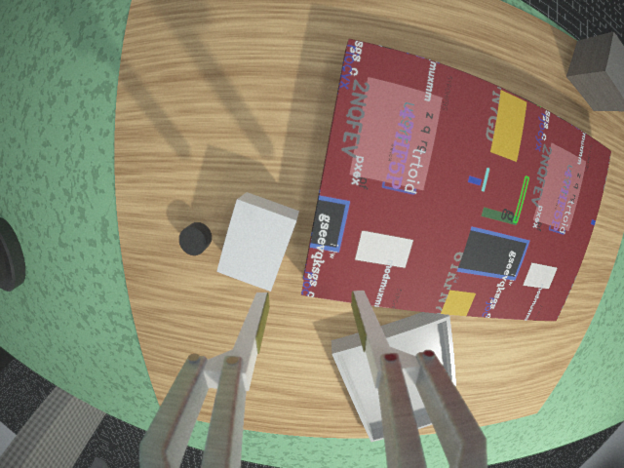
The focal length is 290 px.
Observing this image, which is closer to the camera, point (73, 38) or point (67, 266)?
point (73, 38)

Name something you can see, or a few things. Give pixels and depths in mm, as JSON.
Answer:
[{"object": "book", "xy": [449, 193], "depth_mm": 171}, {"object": "tray", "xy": [408, 343], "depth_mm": 231}, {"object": "block", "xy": [256, 240], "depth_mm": 181}, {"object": "cap", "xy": [195, 238], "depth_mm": 195}]

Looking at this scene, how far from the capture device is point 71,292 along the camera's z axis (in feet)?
0.765

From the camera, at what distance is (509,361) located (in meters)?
0.245

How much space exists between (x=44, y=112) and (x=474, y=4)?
0.377 meters

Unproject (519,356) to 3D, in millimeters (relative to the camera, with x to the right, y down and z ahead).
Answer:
(223, 132, 243)

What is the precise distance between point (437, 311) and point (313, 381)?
0.132 m

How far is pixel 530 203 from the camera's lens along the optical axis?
17.0cm

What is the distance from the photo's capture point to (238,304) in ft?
0.738

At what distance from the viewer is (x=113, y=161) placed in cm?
19.3

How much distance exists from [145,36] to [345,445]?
45.1 centimetres

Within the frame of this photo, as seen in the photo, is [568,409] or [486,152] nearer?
[486,152]

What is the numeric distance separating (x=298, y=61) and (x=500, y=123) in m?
0.138

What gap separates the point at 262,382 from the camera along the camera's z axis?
252 mm

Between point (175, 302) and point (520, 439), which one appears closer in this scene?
point (175, 302)

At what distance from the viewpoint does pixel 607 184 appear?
184 millimetres

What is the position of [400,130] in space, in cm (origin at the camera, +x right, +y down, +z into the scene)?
(5.2, -6.1, 16.0)

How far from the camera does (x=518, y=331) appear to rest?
0.764ft
